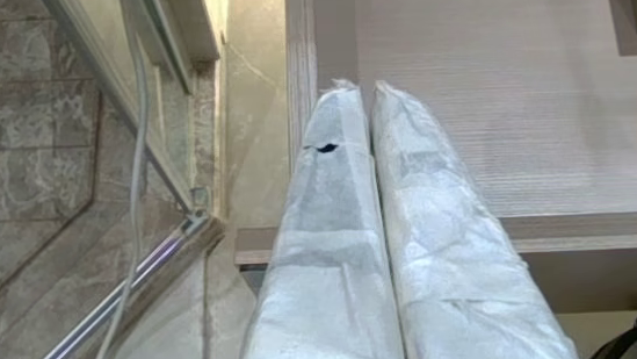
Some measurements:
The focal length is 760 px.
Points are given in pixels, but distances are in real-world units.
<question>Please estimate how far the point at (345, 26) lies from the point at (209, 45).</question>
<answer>approx. 240 mm</answer>
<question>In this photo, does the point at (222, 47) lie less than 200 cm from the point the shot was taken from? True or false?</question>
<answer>true</answer>
